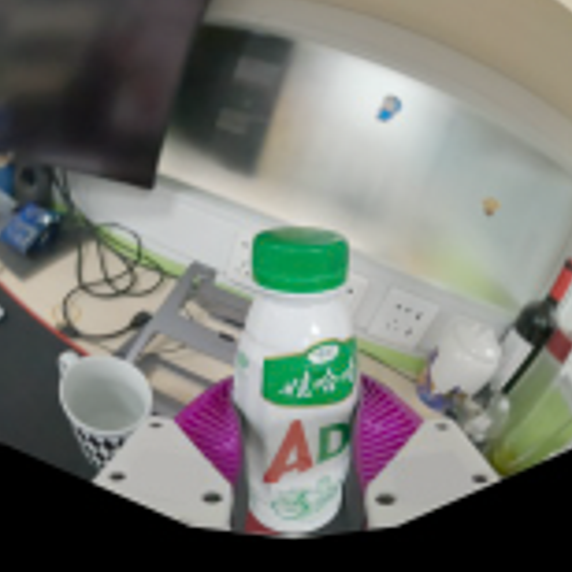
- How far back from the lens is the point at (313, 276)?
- 98 mm
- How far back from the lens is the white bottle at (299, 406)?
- 104 mm
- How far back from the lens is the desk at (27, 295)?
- 361 mm
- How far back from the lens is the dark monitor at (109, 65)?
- 313 mm
